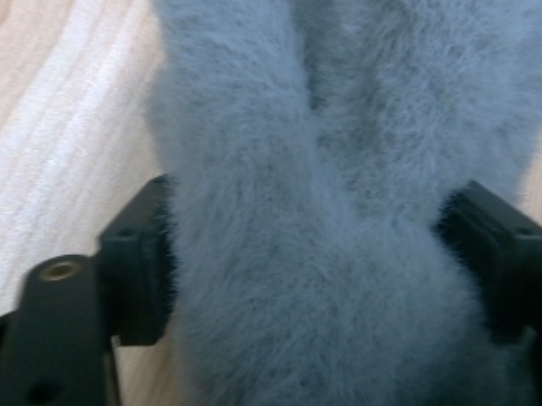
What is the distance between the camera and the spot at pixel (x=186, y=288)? 77 mm
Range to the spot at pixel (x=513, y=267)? 72 mm
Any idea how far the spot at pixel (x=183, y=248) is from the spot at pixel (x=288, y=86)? 41 mm
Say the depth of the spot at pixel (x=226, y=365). 73 mm
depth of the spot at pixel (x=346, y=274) 75 mm
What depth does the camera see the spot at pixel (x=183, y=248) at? 78 mm
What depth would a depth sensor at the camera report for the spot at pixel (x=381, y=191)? 84 mm
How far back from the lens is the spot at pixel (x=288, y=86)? 81 mm
